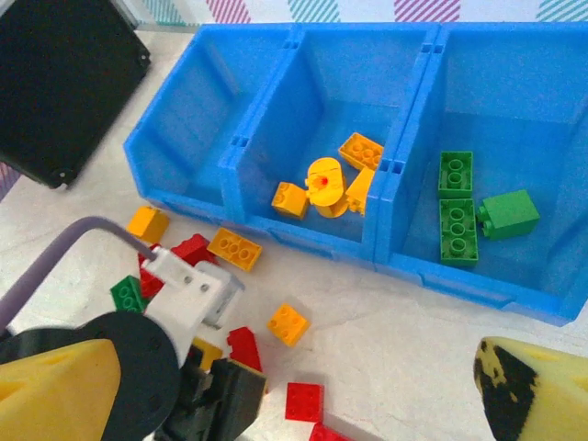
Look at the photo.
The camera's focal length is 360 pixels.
Is the separation between the blue bin located at (x=503, y=96) and the tool tip below 300 mm? (Y/N)
N

Distance-wise, which is closer to the fingertips: the green lego located at (x=509, y=215) or the red lego located at (x=305, y=397)?
red lego

